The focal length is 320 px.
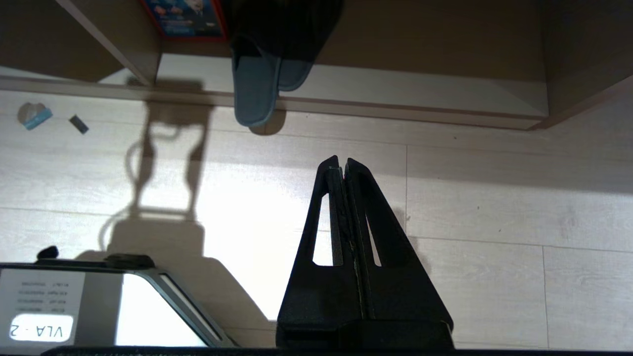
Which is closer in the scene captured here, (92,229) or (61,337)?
(61,337)

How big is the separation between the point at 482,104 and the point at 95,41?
0.788m

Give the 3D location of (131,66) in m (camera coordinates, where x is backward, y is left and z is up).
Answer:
(-0.561, 0.331, 0.196)

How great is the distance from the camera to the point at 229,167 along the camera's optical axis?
2.237 ft

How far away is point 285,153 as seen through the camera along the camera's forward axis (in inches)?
27.23

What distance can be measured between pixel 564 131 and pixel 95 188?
102.7 centimetres

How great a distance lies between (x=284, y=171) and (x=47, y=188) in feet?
1.621

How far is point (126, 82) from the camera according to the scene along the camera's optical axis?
2.067ft

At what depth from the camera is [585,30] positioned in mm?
565

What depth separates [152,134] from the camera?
27.17 inches

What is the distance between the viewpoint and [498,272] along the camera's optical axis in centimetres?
65.9

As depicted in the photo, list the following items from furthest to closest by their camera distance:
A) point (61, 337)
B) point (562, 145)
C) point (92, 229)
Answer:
point (562, 145) → point (92, 229) → point (61, 337)

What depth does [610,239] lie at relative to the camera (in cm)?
67.7

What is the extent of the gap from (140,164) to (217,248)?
0.246 metres

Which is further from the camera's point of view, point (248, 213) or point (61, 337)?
point (248, 213)

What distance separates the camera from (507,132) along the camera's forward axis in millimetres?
712

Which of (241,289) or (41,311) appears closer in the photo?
(41,311)

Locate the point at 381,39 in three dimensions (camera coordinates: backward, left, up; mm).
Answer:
(-662, -127, 285)

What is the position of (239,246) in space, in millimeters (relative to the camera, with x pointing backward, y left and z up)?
(-653, 162, -140)

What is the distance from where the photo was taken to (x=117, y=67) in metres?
0.633

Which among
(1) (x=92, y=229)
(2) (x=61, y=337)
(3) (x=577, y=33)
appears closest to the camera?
(2) (x=61, y=337)

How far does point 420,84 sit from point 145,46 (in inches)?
20.89

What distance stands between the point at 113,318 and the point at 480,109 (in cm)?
69.8
